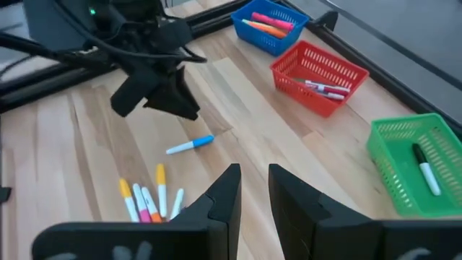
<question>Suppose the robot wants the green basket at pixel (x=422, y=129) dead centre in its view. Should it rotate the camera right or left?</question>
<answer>Right.</answer>
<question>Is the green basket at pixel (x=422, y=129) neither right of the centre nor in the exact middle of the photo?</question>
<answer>No.</answer>
